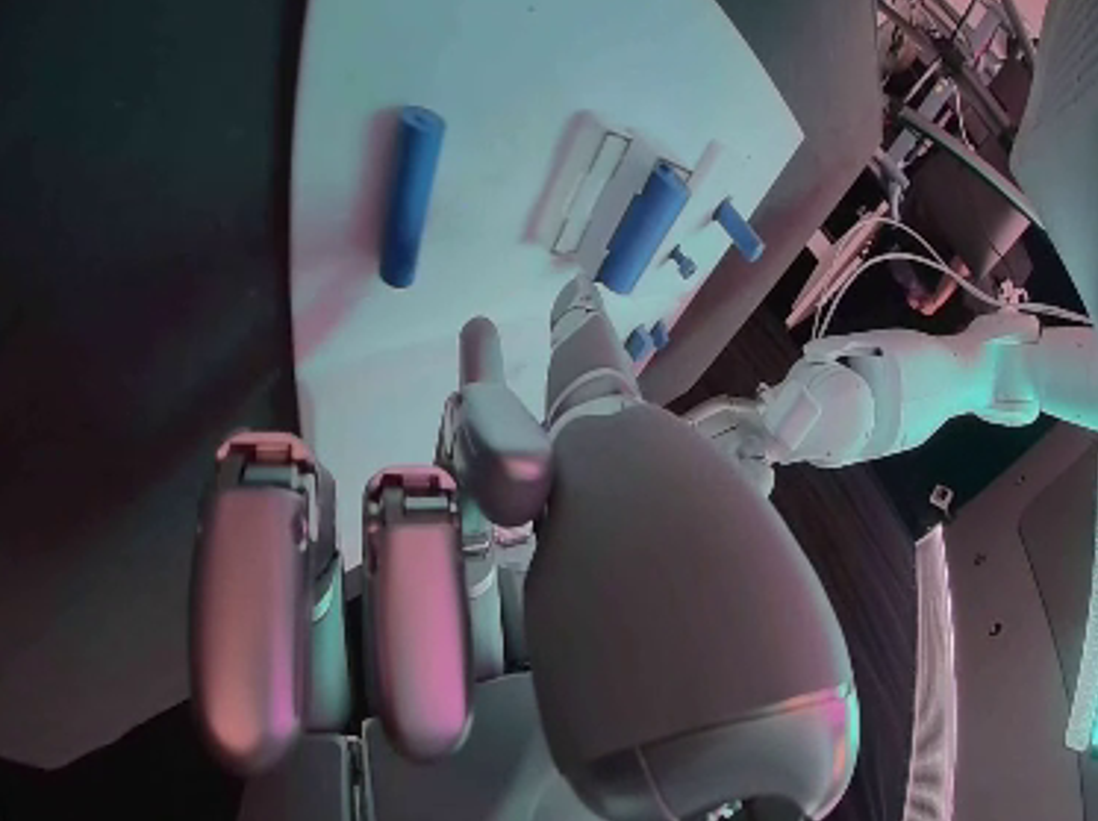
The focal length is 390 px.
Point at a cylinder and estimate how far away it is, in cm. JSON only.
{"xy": [410, 192], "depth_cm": 10.4}
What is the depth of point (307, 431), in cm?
16.5
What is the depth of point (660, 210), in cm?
17.7
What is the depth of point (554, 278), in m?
0.216
